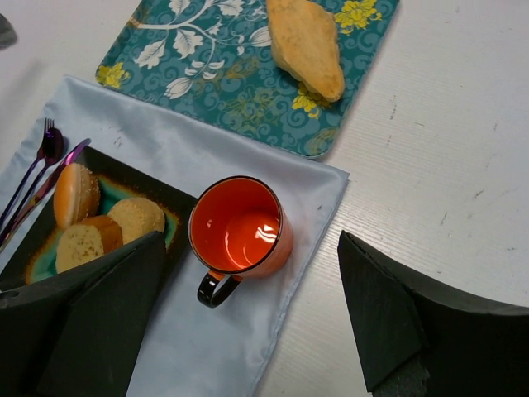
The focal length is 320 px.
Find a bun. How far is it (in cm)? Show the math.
Pixel: (138, 217)
Edges: (117, 223), (161, 209)
Apparent span = √((161 − 117)² + (223 − 209)²) = 46 px
Physical span ≈ 4.9 cm
Distance from the camera = focal length × physical span ÷ apparent span = 320 × 4.9 ÷ 46 = 34.1 cm
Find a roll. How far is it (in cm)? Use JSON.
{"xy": [77, 193], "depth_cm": 37.5}
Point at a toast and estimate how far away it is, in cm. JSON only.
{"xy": [83, 245], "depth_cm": 34.3}
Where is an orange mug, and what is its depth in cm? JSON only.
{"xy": [238, 226], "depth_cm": 36.2}
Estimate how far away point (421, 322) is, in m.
0.074
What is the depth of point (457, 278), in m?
0.309
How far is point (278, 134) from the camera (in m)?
0.396
